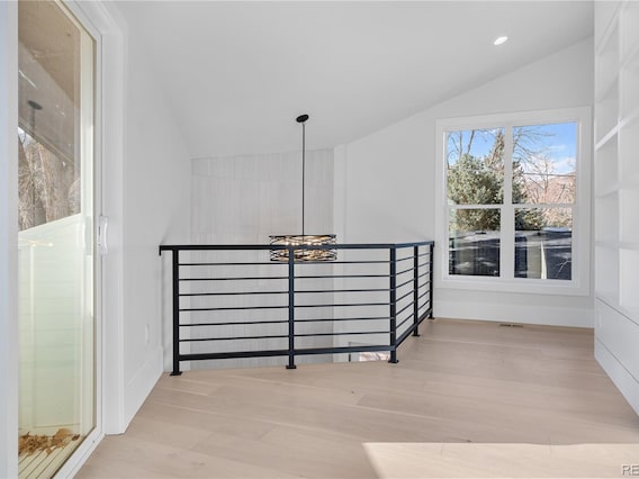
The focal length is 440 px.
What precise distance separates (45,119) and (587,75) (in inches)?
174

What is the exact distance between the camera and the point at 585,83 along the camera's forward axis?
13.3ft

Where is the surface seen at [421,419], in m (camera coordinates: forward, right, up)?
(2.16, 0.51, -0.90)

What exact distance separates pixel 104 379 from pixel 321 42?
240 centimetres

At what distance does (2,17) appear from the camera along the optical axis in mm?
1223

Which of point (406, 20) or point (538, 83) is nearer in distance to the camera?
point (406, 20)

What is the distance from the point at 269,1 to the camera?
8.03 ft

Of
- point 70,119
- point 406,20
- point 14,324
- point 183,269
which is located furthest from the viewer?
point 183,269

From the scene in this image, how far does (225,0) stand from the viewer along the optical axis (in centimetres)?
232

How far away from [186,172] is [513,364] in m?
2.97

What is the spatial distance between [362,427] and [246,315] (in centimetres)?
249

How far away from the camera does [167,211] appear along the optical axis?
2.98 m

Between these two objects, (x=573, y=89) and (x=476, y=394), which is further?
(x=573, y=89)

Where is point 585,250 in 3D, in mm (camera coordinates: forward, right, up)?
(4072, 2539, -101)

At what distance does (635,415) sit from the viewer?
2.18 metres

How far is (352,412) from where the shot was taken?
88.9 inches

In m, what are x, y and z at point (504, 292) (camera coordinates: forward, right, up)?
(4.39, 1.89, -0.55)

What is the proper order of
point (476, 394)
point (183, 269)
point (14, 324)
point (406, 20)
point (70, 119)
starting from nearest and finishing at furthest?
point (14, 324) < point (70, 119) < point (476, 394) < point (406, 20) < point (183, 269)

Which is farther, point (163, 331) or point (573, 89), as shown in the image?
point (573, 89)

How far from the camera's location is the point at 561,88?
163 inches

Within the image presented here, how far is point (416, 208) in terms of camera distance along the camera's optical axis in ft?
15.5

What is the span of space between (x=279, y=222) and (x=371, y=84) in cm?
172

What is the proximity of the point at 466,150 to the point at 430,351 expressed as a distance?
230cm
